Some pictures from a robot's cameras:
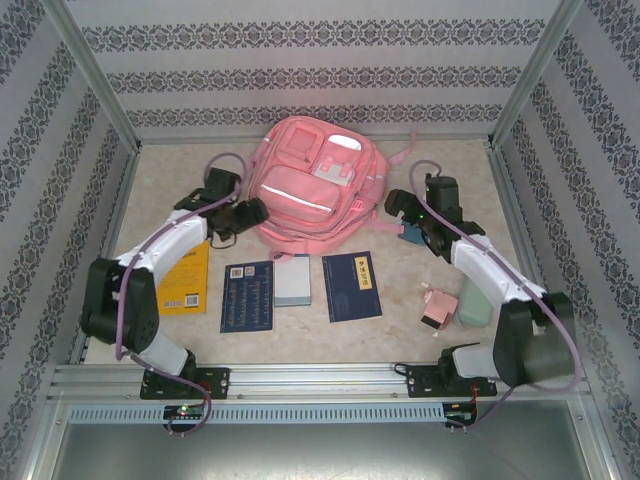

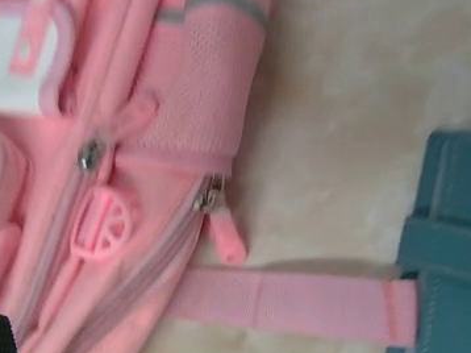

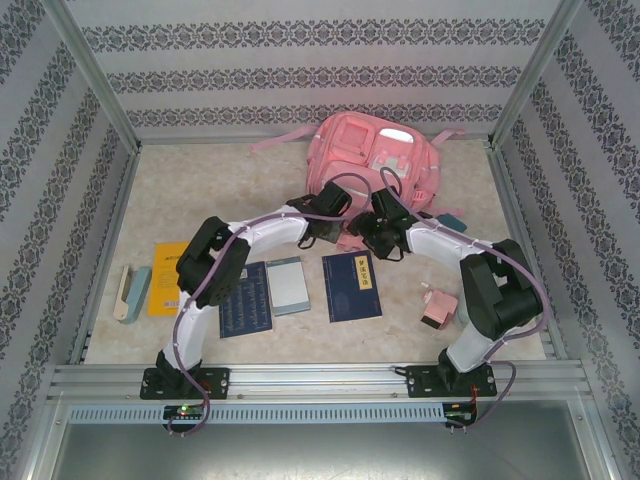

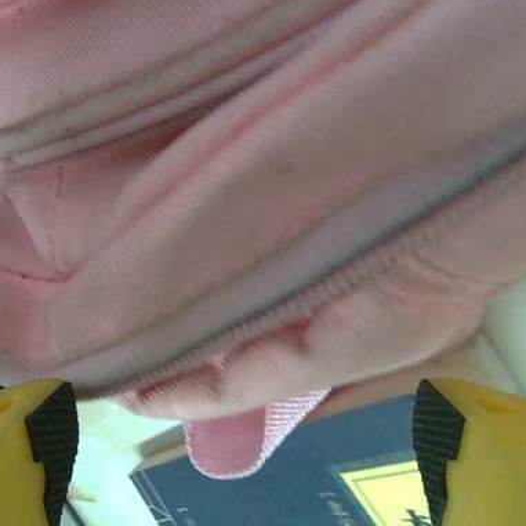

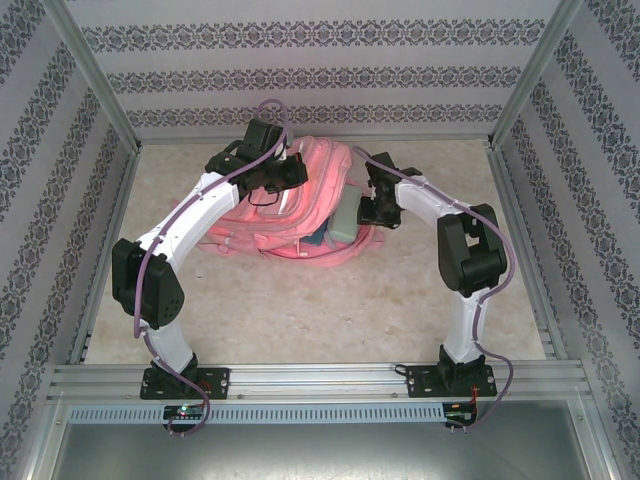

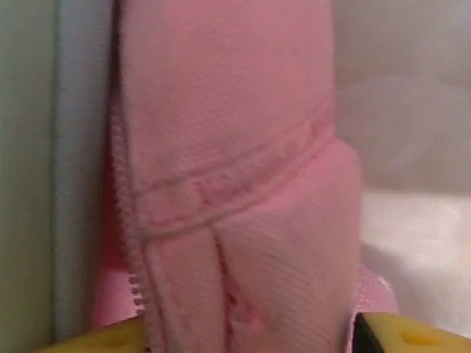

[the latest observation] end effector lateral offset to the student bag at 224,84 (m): 0.006 left
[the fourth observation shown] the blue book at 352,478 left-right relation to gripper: right
